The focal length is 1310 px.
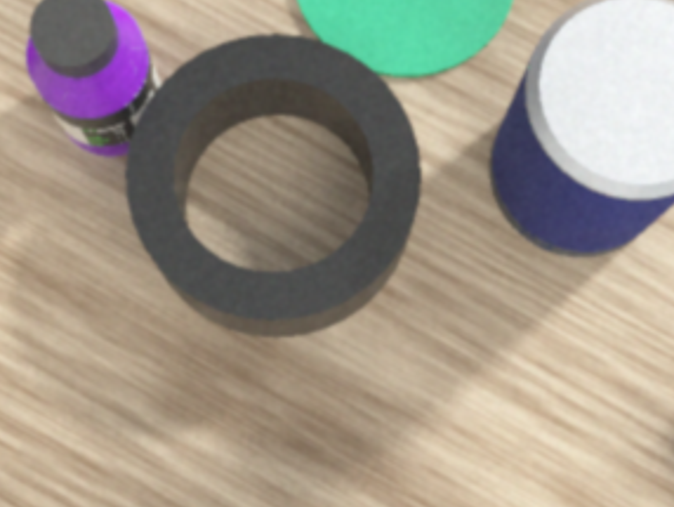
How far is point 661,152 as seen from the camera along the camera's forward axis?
436 millimetres

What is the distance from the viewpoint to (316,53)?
0.51 metres

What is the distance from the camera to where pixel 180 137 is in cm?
50.0

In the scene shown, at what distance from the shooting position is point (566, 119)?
1.438ft

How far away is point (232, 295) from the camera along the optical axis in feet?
1.60
